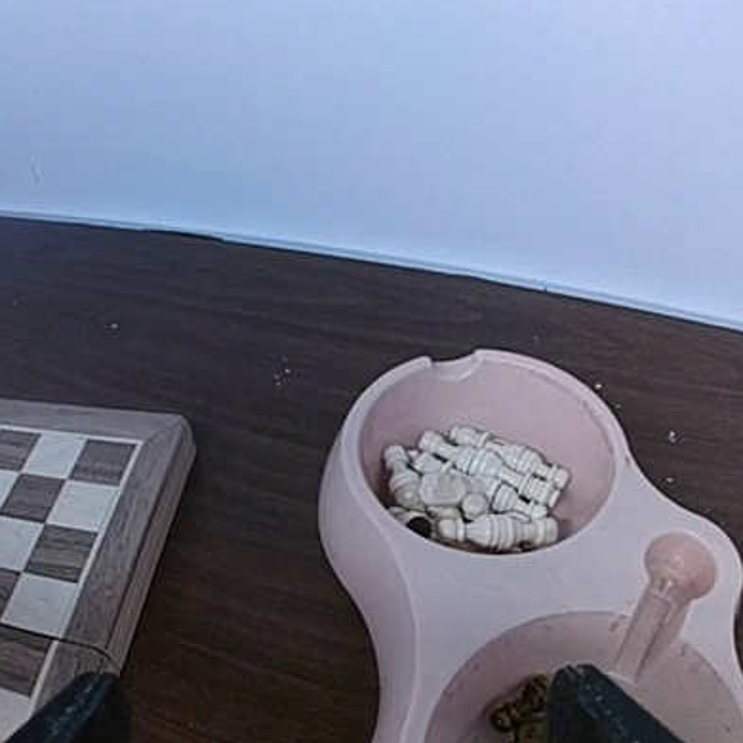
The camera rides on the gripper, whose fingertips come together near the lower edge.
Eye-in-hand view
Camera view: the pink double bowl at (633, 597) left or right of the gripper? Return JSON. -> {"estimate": "right"}
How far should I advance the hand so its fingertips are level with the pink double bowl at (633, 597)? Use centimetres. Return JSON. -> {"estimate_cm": 10.6}
